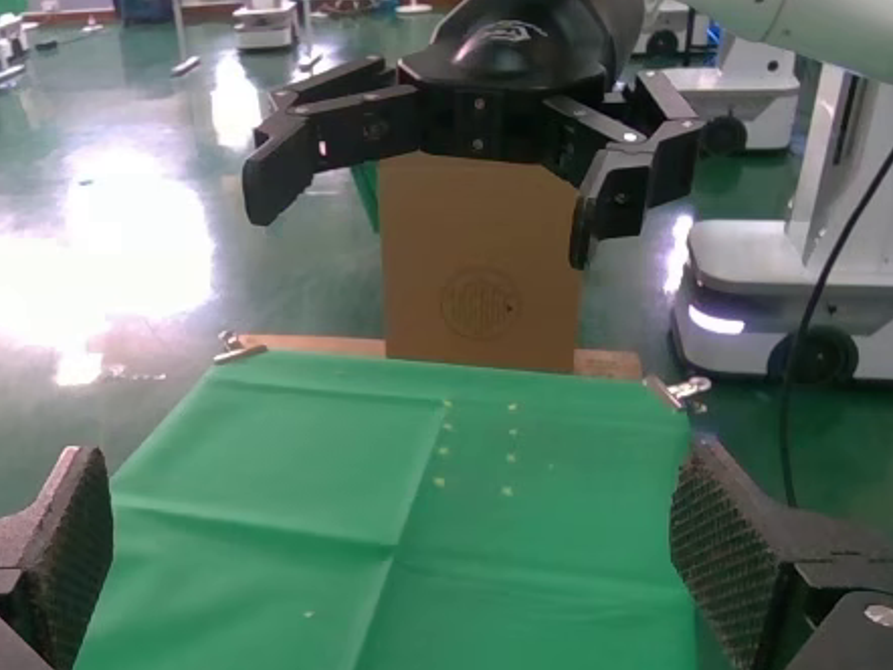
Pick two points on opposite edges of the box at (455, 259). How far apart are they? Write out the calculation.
Actual size ≈ 30.9 cm
Endpoints: (382, 254), (574, 269)
Size in the image = √((574 − 382)² + (269 − 254)²) = 193 px
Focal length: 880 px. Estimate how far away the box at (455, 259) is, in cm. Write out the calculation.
Distance from the camera = focal length × actual size / size in the image = 880 × 30.9 / 193 = 140.9 cm
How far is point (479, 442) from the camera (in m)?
0.888
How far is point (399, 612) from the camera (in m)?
0.696
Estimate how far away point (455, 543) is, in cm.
76.2
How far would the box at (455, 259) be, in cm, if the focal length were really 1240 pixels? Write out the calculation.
Distance from the camera = focal length × actual size / size in the image = 1240 × 30.9 / 193 = 198.5 cm
